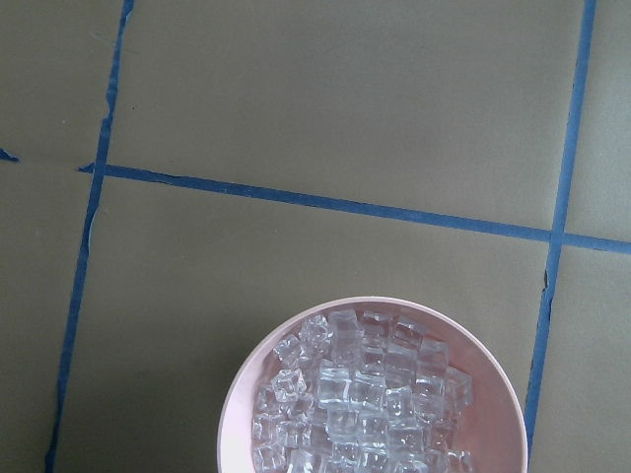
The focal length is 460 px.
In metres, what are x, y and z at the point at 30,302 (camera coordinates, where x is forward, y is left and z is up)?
(0.406, 0.256, -0.060)

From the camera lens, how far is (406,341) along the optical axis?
345 millimetres

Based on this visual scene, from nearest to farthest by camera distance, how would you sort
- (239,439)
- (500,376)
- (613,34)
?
(500,376) < (239,439) < (613,34)

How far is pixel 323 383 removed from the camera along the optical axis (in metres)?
0.34

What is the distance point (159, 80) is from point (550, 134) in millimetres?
346

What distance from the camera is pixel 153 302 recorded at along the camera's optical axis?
0.40 m

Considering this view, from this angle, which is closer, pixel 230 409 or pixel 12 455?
pixel 230 409

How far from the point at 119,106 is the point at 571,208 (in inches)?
15.93

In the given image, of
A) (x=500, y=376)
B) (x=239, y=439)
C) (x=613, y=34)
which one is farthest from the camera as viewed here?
(x=613, y=34)

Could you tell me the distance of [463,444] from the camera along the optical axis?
346 millimetres

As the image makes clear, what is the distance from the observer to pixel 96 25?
16.12 inches

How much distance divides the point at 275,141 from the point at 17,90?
0.24 metres

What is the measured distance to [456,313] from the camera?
0.39 m

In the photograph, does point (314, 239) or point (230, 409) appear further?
point (314, 239)

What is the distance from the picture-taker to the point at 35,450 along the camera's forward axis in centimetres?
40.3

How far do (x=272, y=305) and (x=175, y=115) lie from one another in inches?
7.44

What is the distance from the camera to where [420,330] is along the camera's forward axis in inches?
13.52

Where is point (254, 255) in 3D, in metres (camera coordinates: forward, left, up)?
(0.399, 0.054, -0.018)

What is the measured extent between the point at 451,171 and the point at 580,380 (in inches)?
8.22

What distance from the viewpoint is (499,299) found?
0.39 meters

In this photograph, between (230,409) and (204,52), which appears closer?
(230,409)

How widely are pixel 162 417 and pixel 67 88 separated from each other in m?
0.30

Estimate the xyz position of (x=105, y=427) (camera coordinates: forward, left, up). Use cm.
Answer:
(40.1, 18.7, -17.0)
